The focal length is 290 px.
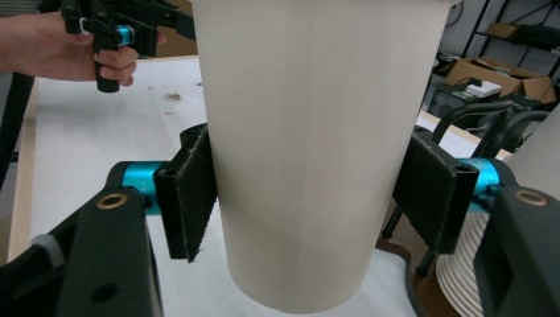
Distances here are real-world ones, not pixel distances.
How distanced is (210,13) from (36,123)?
0.391 metres

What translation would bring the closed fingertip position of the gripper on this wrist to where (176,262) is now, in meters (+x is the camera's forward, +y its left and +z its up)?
(0.098, 0.085, -0.068)

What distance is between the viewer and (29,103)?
38.1 cm

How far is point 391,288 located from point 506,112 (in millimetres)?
139

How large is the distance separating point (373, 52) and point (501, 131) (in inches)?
5.10

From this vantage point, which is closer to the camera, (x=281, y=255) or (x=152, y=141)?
(x=281, y=255)

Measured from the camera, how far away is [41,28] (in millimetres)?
294

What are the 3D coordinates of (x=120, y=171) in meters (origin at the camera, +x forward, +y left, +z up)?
(0.085, 0.047, -0.004)

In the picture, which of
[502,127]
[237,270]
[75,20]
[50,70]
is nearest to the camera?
[237,270]

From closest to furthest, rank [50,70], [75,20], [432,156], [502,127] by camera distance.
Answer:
1. [432,156]
2. [502,127]
3. [75,20]
4. [50,70]

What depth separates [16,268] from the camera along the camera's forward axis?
6.0 cm

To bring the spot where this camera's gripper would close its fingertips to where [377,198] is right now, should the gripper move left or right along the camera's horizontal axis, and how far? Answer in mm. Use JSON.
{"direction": "right", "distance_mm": 21}

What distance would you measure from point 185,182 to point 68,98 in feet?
1.424

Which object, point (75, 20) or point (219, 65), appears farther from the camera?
point (75, 20)

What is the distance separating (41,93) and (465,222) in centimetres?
53.3

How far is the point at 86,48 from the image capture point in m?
0.321

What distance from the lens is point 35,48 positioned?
1.003 ft

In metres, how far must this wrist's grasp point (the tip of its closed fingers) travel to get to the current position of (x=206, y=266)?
0.135

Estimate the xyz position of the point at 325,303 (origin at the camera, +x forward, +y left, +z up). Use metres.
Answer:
(0.105, -0.017, -0.053)

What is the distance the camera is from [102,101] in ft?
1.336

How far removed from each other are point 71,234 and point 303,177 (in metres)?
0.059

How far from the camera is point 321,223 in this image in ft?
0.278

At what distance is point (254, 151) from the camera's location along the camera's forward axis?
3.04 inches

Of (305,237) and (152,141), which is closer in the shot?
(305,237)

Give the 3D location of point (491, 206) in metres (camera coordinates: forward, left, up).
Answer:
(0.071, -0.053, -0.012)

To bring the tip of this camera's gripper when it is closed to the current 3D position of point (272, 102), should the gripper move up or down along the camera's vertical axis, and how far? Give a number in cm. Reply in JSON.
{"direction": "up", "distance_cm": 2.2}

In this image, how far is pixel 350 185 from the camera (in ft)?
0.262
